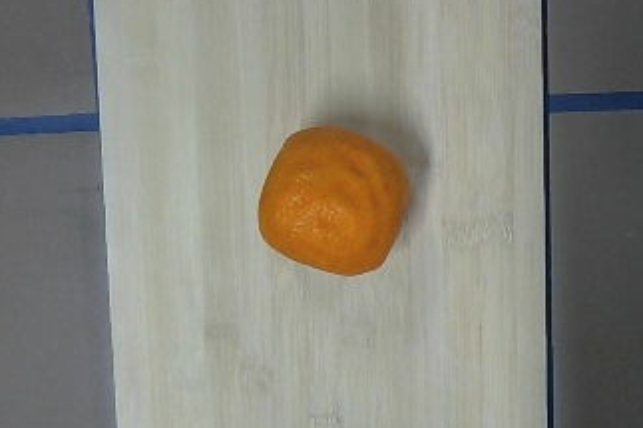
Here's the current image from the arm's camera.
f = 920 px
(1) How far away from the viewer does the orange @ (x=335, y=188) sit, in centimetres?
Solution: 43.7 cm
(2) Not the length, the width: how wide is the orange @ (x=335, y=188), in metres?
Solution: 0.068 m
